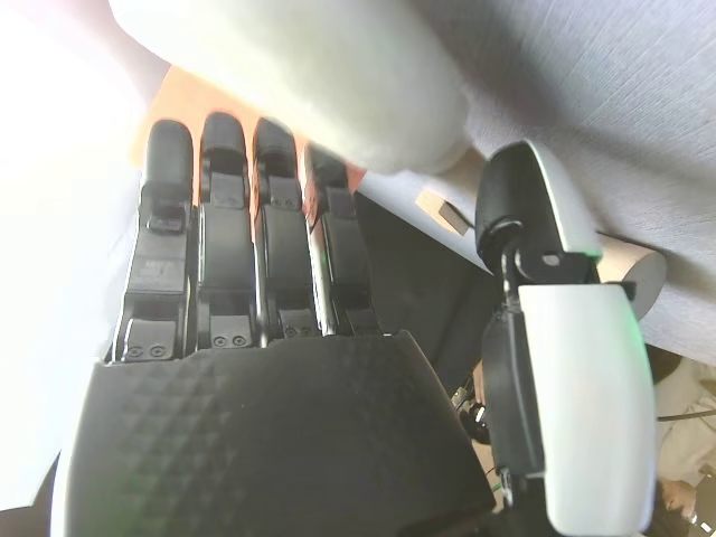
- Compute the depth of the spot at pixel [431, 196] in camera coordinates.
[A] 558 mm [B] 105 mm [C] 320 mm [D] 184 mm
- C
